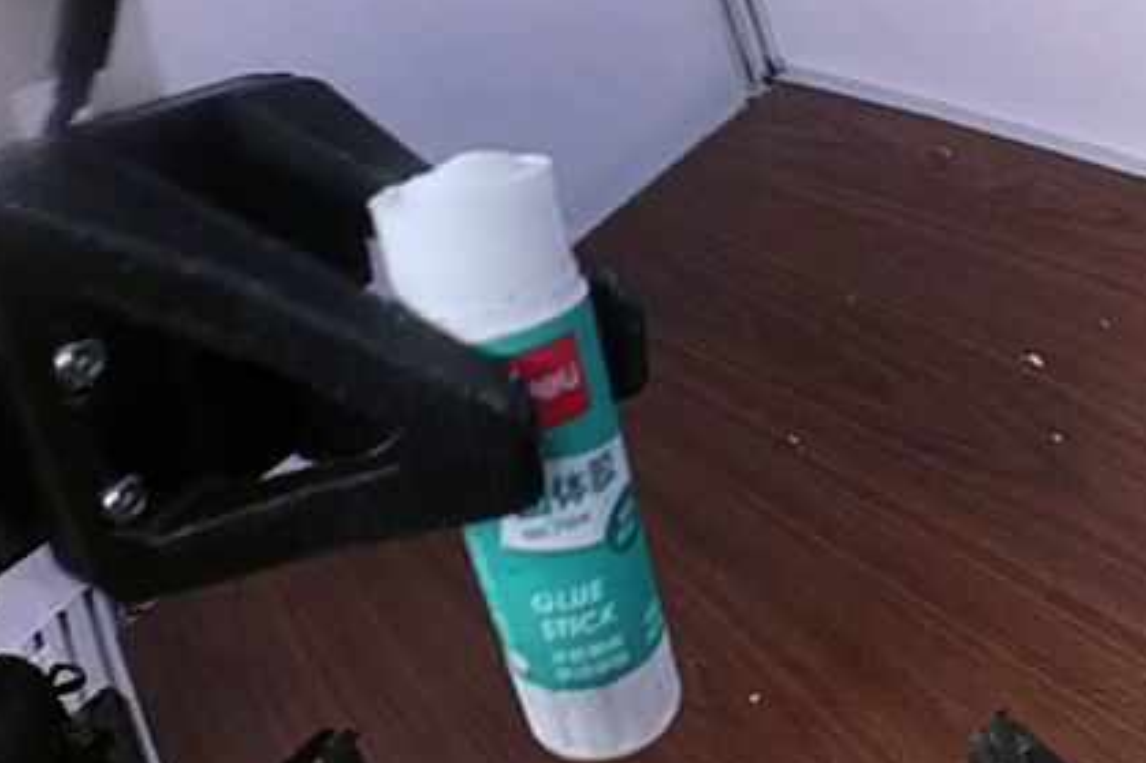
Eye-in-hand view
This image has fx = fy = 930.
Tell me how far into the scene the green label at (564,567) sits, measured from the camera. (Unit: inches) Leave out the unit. 4.3
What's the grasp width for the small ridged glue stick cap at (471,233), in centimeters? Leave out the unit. 2.1
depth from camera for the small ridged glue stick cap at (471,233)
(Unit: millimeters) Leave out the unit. 99
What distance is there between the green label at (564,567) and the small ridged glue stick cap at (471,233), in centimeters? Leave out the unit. 4.3
